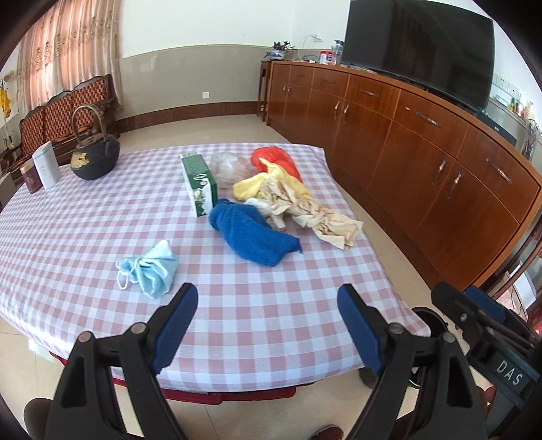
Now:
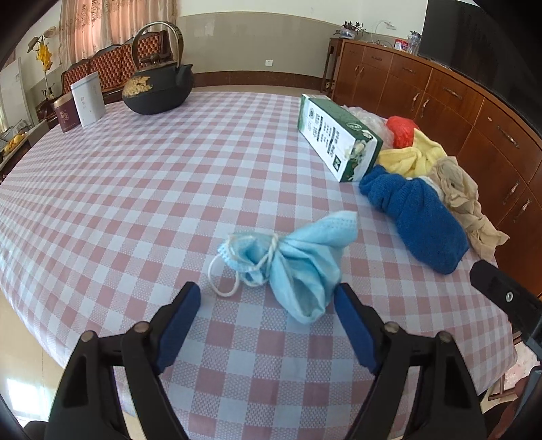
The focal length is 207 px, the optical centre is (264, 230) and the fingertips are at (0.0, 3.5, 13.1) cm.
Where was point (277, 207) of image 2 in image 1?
[154, 241]
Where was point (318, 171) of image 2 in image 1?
[185, 212]
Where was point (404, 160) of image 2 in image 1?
[252, 186]
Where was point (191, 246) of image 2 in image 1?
[112, 268]
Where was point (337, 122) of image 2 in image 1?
[188, 176]
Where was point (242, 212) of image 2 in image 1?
[136, 247]
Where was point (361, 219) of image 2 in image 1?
[203, 239]
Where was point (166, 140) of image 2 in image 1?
[101, 203]
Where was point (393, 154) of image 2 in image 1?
[244, 183]
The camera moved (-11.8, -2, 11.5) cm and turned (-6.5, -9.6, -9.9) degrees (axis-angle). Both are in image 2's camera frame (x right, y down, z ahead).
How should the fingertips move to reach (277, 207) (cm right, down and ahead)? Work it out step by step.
In image 1: (154, 241)
Lens distortion: too large to triangulate
Depth by eye ≈ 16.8 cm
Right of the camera = (x - centre x) * depth / focal length = (277 - 264) * 16.8 / 207 = 1.1 cm
Down from the camera = (y - centre y) * depth / focal length = (207 - 230) * 16.8 / 207 = -1.9 cm
From the fingertips = (right, down, depth) - fingertips = (1.1, -1.9, 16.8) - (0.0, 3.5, 13.1) = (1.1, -5.4, 3.7) cm
Between the fingers? no
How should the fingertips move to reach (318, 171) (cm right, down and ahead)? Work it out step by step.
In image 1: (185, 212)
Lens distortion: too large to triangulate
Depth by eye ≈ 20.3 cm
Right of the camera ≈ 5.6 cm
Down from the camera ≈ -6.1 cm
From the fingertips = (right, down, depth) - fingertips = (5.6, -6.1, 20.3) - (0.0, 3.5, 13.1) = (5.6, -9.6, 7.2) cm
Between the fingers? no
